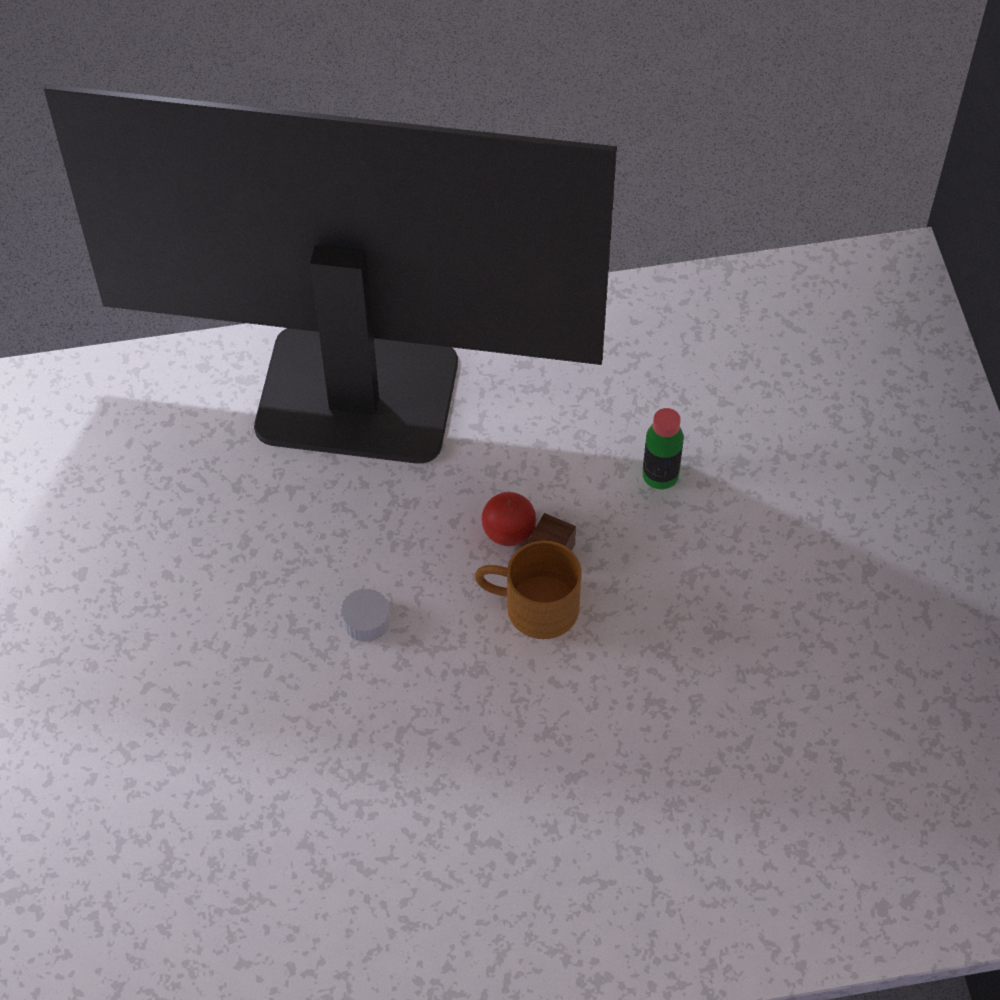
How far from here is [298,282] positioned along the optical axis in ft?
7.333

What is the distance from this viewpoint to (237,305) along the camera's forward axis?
2288 millimetres

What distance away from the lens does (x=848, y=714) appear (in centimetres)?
219.0

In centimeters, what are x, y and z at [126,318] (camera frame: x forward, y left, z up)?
(351.2, 63.9, 31.0)

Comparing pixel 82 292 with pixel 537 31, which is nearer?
pixel 82 292

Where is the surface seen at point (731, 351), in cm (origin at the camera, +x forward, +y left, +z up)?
(244.4, -27.5, 17.7)

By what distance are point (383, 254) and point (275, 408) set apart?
11.81 inches

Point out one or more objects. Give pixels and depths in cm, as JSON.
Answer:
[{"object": "bottle", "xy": [663, 450], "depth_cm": 227.4}, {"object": "cap", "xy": [365, 615], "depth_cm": 222.7}]

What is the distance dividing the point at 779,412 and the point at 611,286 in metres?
0.266

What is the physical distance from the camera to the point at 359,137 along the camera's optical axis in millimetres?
2021

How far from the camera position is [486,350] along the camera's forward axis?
2.290m

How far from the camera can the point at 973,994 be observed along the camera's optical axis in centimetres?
286.2

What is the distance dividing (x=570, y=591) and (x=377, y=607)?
0.702 feet

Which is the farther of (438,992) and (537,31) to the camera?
(537,31)

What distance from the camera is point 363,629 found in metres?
2.218

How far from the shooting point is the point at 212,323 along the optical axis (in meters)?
3.506

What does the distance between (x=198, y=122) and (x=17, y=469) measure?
1.745 ft

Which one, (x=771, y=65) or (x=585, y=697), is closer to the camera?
(x=585, y=697)
